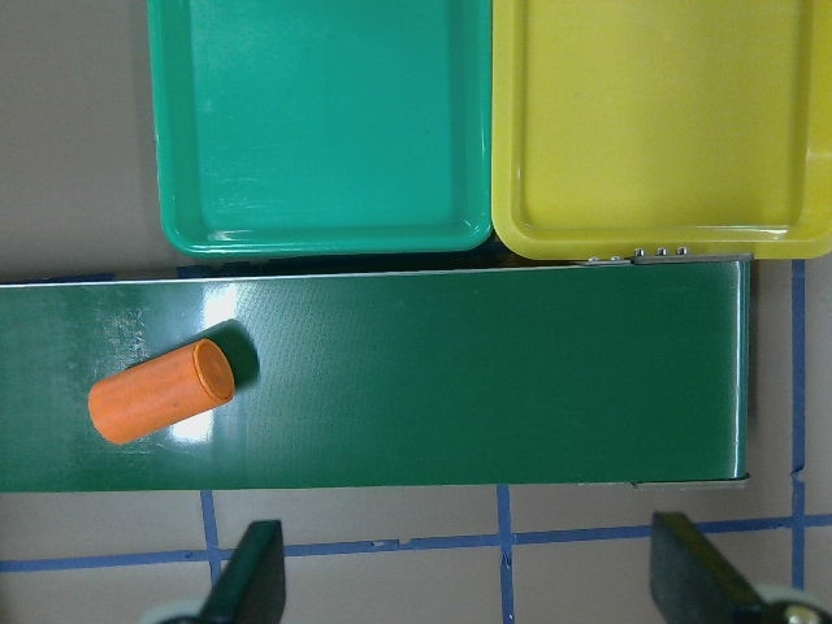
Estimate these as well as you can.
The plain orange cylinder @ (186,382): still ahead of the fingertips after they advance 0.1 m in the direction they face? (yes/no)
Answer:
yes
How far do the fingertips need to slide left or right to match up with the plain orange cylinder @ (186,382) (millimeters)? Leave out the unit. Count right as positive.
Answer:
-164
